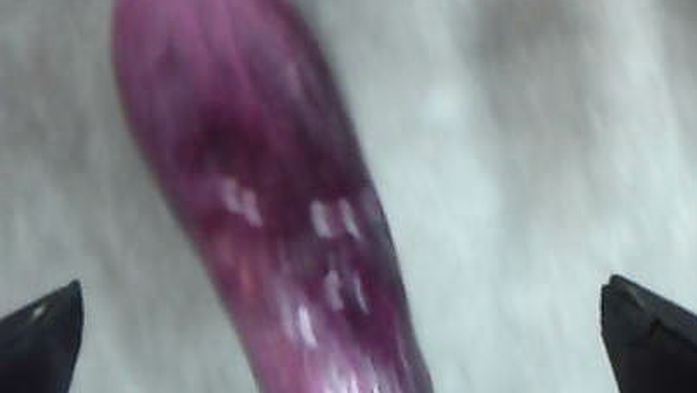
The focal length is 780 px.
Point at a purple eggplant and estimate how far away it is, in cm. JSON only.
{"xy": [237, 118], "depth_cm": 13.8}
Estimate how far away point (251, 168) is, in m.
0.138
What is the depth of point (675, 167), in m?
0.199
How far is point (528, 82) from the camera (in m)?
0.191
